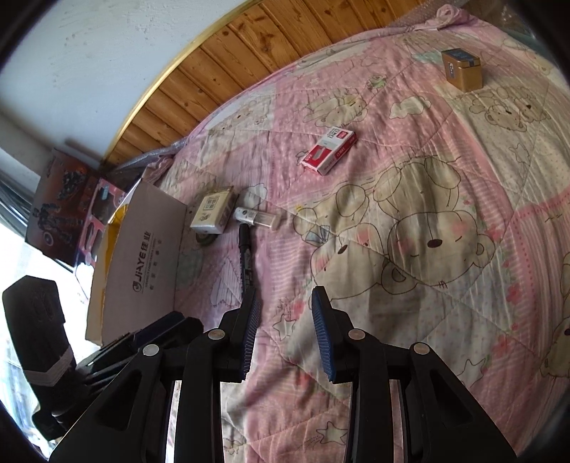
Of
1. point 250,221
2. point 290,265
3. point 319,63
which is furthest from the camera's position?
point 319,63

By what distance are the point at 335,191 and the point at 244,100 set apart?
0.442m

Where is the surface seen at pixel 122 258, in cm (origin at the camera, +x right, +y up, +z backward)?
(-24.5, -3.5, -27.2)

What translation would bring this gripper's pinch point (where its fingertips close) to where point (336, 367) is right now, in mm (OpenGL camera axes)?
(18, -11, 62)

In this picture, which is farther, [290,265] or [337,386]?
[290,265]

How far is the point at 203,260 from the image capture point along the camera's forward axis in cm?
32.5

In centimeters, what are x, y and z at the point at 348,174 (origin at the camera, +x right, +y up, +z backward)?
(7.2, 6.7, -22.6)

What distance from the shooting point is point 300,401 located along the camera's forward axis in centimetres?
16.0

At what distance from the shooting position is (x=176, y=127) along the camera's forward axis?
604mm

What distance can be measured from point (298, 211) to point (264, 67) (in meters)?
0.458

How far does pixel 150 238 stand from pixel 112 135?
0.622 metres

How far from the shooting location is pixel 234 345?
0.245 ft

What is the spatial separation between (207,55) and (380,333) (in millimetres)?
657

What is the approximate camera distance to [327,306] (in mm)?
102

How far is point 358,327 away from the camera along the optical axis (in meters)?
0.163

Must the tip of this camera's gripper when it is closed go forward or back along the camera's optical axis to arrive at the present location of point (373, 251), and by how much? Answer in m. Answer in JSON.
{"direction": "forward", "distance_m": 0.053}

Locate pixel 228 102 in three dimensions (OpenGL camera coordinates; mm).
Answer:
(-151, 382, -529)

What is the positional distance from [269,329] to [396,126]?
27.8 cm

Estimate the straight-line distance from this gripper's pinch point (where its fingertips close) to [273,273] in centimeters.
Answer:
11.3

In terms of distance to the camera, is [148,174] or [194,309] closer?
[194,309]

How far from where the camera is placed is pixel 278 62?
43.6 centimetres

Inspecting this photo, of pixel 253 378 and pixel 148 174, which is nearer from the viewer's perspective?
pixel 253 378

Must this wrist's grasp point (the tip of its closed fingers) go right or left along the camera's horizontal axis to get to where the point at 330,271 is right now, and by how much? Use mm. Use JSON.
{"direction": "right", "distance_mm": 44}

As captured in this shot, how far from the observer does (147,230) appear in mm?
329

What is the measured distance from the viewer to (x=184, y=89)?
0.485 meters

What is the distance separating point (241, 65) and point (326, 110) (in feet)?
1.090

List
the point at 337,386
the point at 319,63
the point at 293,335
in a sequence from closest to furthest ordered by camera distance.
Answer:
the point at 337,386, the point at 293,335, the point at 319,63
